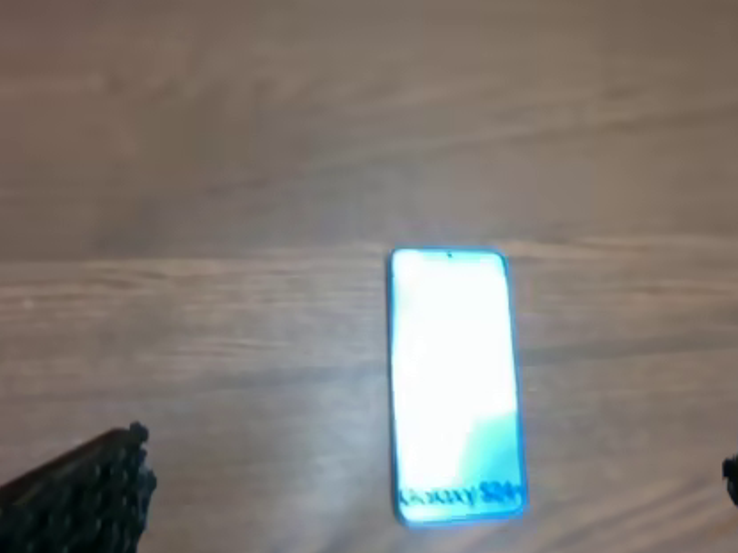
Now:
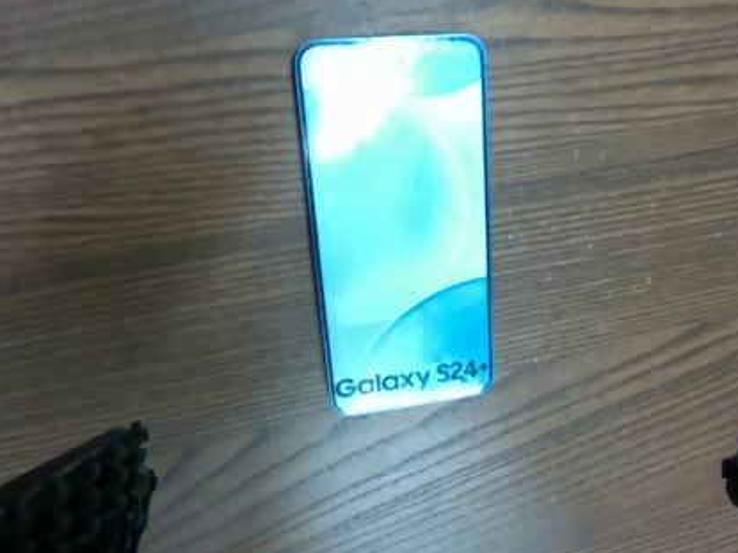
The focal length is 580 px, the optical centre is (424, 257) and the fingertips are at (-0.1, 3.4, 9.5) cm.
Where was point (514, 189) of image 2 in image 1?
[533, 353]
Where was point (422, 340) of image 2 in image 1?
[468, 460]
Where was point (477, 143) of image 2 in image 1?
[505, 318]
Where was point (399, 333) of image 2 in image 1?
[450, 452]
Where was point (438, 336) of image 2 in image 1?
[480, 458]
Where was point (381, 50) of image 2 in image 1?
[441, 257]
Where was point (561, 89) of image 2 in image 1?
[558, 289]
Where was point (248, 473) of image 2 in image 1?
out of view
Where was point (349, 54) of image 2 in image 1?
[422, 257]
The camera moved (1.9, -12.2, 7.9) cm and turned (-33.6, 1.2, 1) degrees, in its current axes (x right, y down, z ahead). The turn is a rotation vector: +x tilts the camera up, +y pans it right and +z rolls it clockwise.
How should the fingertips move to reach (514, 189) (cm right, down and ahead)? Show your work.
In image 1: (533, 353)
Lens distortion: small
With the camera's turn undone = (533, 353) rotated by (33.6, -1.2, -1) degrees = (527, -5)
Parallax in y = -5 - 189 = -194 px
Pixels from centre = -5 - 257 = -262 px
Depth = (focal length * move down - pixels from centre * move ahead) / parallax = (580 * (-12.2) - (-262) * 7.9) / (-194) = (-7076 - (-2069.8)) / (-194) = -5006.2 / (-194) = 25.8 cm
Right of the camera = (x - centre x) * depth / focal length = (514 - 424) * 25.8 / 580 = 4.0 cm
Down from the camera = (y - centre y) * depth / focal length = (189 - 257) * 25.8 / 580 = -3.0 cm
From the fingertips = (right, down, depth) - fingertips = (4.0, -3.0, 25.8) - (-0.1, 3.4, 9.5) = (4.1, -6.4, 16.3) cm
Between the fingers? no
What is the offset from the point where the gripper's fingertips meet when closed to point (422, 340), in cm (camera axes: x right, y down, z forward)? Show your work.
In image 1: (468, 460)
Lens distortion: small
With the camera's turn undone = (468, 460) rotated by (33.6, -1.2, -1) degrees = (455, 108)
Parallax in y = 108 - 340 = -232 px
Pixels from centre = 108 - 257 = -149 px
Depth = (focal length * move down - pixels from centre * move ahead) / parallax = (580 * (-12.2) - (-149) * 7.9) / (-232) = (-7076 - (-1177.1)) / (-232) = -5898.9 / (-232) = 25.4 cm
Right of the camera = (x - centre x) * depth / focal length = (422 - 424) * 25.4 / 580 = -0.1 cm
Down from the camera = (y - centre y) * depth / focal length = (340 - 257) * 25.4 / 580 = 3.6 cm
From the fingertips = (right, down, depth) - fingertips = (-0.1, 3.6, 25.4) - (-0.1, 3.4, 9.5) = (0.0, 0.2, 15.9) cm
Between the fingers? no
